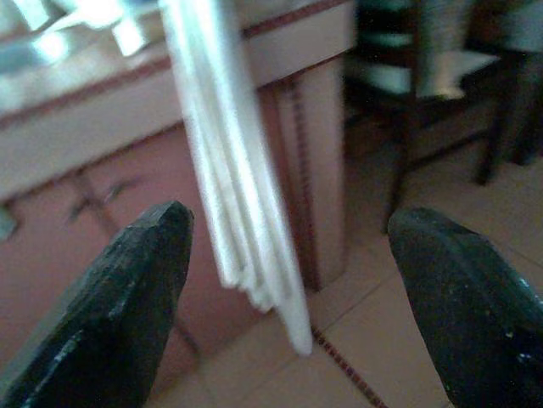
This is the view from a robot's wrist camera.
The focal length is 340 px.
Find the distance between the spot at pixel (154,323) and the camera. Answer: approximately 2.7 in
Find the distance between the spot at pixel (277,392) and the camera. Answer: approximately 32.6 in
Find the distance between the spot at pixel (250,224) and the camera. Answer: approximately 20.8 in
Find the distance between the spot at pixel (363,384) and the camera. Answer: approximately 31.6 in
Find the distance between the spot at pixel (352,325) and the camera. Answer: approximately 34.5 in
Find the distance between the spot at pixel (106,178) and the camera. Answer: approximately 18.4 in
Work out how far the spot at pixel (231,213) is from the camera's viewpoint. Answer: approximately 20.4 in
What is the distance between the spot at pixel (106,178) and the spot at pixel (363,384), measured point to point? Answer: approximately 28.8 in
